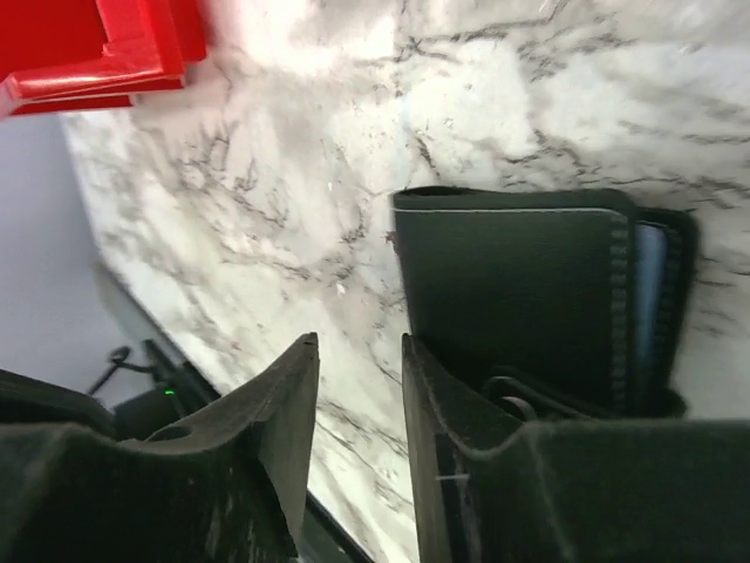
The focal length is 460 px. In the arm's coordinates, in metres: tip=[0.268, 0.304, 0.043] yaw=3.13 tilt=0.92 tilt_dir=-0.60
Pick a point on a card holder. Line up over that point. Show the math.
Card holder: at (522, 280)
Spot straight below the gripper: (423, 315)
Gap right in the picture: about 0.051 m
Gap up in the picture: about 0.036 m
Picture right, in the arm's axes = (cos(yaw), sin(yaw)) = (cos(3.13), sin(3.13)) = (-1.000, 0.012)
Picture up, in the arm's axes = (-sin(yaw), cos(yaw)) = (-0.012, -1.000)
Move = gap right * picture right + gap up * picture up = 0.051 * (-1.000, 0.012) + 0.036 * (-0.012, -1.000) = (-0.051, -0.035) m
Target = tip + move = (0.268, 0.304) + (-0.051, -0.035) = (0.217, 0.269) m
Distance to move = sqrt((-0.051)^2 + (-0.035)^2) = 0.062 m
Already lined up (within 0.02 m)? 0.062 >= 0.02, so no
